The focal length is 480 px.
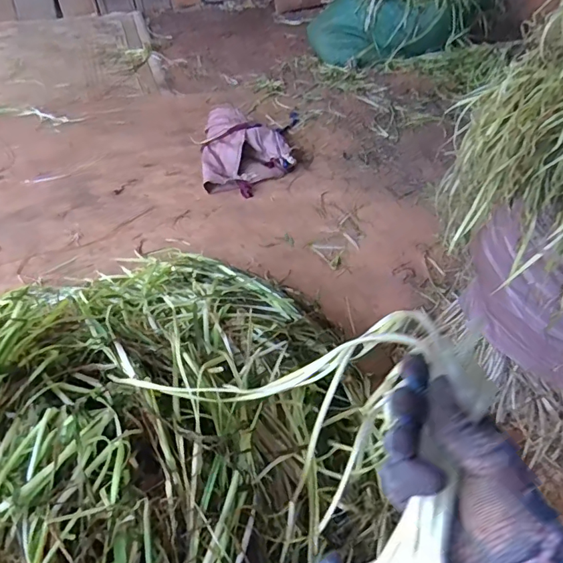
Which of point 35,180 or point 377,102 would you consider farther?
point 377,102

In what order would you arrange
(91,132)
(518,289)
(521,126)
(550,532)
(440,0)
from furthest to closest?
(440,0), (91,132), (518,289), (521,126), (550,532)

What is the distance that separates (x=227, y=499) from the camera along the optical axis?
49.4cm

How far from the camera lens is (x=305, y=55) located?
2.225 meters

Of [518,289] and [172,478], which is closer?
[172,478]

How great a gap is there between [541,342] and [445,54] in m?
1.705

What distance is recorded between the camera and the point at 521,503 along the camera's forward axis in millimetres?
260

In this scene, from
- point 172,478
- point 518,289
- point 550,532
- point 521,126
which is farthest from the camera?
point 518,289

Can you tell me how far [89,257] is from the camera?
1.216 m

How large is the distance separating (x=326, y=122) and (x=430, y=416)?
1.609 meters

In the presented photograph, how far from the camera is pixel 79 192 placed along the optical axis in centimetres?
141.9

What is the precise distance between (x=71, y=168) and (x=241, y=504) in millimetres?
1316

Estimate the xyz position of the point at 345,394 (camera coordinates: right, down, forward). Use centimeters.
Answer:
(9.5, 16.9, 72.3)

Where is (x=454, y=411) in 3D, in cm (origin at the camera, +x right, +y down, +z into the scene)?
(10.0, 7.5, 27.9)

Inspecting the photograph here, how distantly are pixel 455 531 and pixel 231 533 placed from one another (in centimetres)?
27.6

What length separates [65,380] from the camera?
0.575 meters

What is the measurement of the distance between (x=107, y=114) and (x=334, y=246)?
1109 millimetres

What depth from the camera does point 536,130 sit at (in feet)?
1.939

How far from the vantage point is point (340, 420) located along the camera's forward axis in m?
0.699

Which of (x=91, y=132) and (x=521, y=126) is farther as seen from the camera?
(x=91, y=132)

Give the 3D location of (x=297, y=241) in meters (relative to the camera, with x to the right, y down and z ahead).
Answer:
(0.041, -0.105, 1.258)

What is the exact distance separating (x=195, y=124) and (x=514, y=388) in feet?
4.333

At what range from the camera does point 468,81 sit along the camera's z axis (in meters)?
1.874
